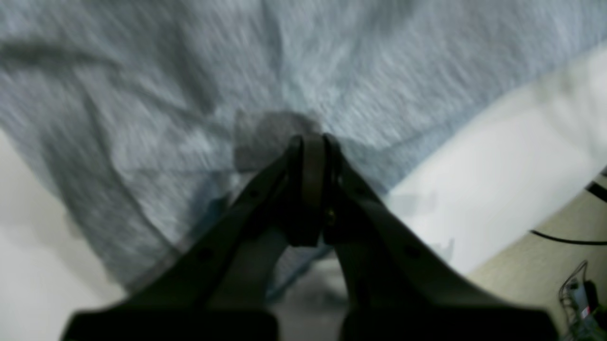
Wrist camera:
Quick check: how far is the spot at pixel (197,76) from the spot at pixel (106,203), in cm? 7.3 cm
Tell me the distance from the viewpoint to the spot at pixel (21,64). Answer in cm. 9.9 cm
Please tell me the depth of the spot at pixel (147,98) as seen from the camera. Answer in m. 0.107 m
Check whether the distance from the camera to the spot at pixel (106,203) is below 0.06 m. No
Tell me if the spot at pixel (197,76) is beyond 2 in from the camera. Yes
